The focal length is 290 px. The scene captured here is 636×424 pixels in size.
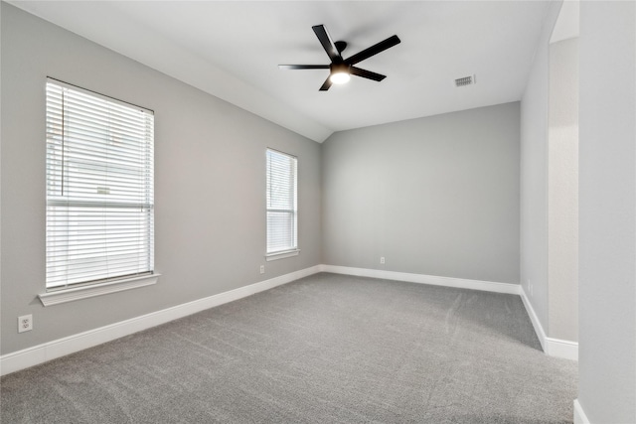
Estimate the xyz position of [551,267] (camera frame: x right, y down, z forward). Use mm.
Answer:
(1935, 462, 2369)

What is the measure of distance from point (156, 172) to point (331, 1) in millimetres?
2397

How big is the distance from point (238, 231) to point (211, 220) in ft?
1.68

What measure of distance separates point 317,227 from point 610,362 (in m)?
4.94

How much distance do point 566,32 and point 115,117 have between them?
401 centimetres

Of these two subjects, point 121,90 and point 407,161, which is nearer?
point 121,90

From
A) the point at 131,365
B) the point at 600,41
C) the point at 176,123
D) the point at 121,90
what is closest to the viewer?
the point at 600,41

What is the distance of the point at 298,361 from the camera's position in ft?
7.63

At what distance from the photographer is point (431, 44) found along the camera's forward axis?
9.62 ft

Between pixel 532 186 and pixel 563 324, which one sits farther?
pixel 532 186

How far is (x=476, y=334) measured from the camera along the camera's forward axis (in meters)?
2.88

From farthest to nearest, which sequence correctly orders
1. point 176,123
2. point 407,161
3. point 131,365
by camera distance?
1. point 407,161
2. point 176,123
3. point 131,365

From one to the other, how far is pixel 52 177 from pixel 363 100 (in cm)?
381

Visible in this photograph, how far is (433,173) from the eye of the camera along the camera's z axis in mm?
4965

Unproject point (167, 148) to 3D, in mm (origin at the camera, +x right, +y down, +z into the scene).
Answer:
(-1696, -716, 3213)

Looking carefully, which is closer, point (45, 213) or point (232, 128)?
point (45, 213)

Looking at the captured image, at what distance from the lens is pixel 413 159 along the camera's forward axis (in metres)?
5.13

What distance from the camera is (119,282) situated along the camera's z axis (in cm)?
276

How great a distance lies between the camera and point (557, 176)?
2.38 m

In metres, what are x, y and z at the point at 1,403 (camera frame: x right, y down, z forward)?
(-1.97, 1.19, 1.77)

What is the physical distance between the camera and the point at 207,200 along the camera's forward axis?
3.66 m

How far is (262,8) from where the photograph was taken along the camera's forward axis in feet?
8.00

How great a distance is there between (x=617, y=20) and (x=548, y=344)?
2394mm
